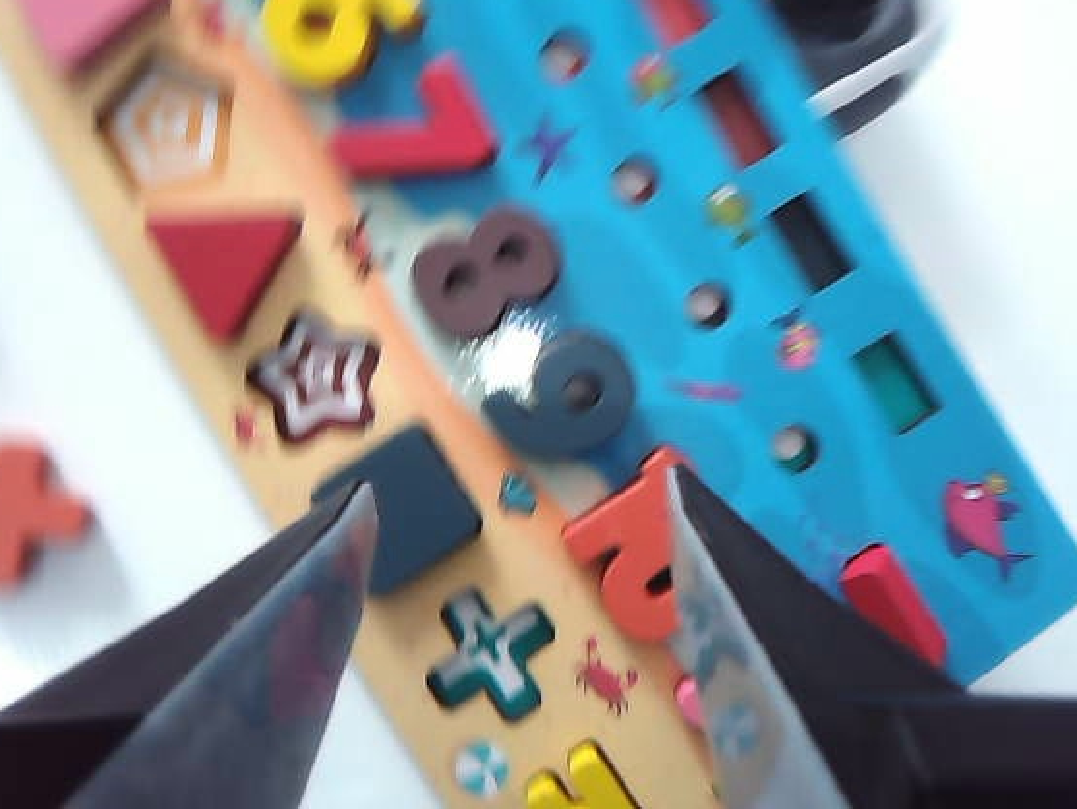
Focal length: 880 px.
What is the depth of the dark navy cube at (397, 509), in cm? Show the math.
Actual span ≈ 3.1 cm
Edge pixels: (363, 456), (434, 565)
Apparent span = √((434 − 363)² + (565 − 456)²) = 130 px
Distance from the camera = focal length × actual span ÷ apparent span = 880 × 3.1 ÷ 130 = 21.0 cm
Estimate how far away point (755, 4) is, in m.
0.220
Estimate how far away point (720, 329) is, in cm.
22.2
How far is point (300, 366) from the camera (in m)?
0.221
